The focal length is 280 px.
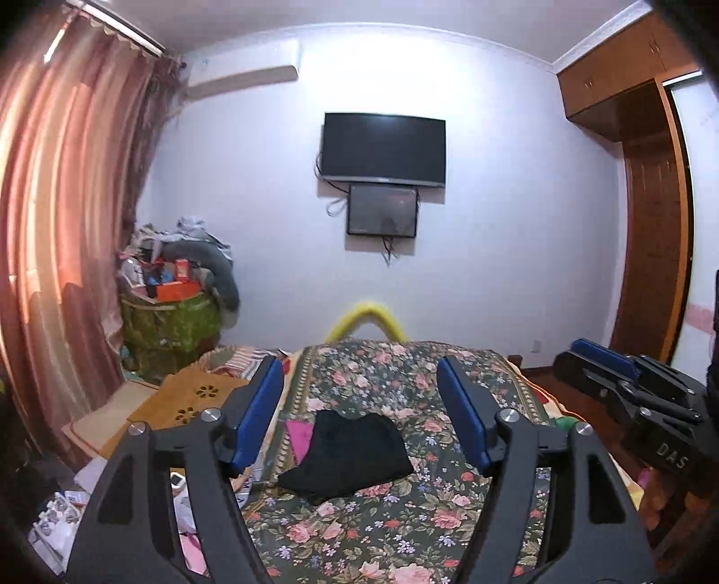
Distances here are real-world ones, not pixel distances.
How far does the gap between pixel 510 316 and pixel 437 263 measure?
65.6cm

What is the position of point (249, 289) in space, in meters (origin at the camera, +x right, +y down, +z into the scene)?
(-0.711, -0.004, 1.659)

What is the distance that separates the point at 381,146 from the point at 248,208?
0.880 metres

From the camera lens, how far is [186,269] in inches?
51.58

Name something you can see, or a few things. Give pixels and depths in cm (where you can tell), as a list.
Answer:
- pink cloth [298,436]: 56.3 cm
- wooden board [188,400]: 65.5 cm
- floral bedspread [405,530]
- TV [384,151]: 142.2 cm
- dark pants [348,454]: 49.5 cm
- wooden wardrobe [652,225]

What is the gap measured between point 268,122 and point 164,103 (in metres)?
0.925

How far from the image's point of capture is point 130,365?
4.350ft

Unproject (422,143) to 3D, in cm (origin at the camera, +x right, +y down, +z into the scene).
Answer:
(35.4, -84.1, 140.8)

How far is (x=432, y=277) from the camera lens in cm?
163.5

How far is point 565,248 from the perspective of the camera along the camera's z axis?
5.188ft

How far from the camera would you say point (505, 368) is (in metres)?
0.795

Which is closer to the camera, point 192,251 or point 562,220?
point 192,251

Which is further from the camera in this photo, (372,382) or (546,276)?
(546,276)

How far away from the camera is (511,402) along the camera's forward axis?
650mm

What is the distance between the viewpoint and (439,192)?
1532 mm

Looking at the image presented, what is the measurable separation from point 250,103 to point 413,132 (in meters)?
1.088

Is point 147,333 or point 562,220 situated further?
point 562,220

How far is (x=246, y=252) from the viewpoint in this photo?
5.295 feet
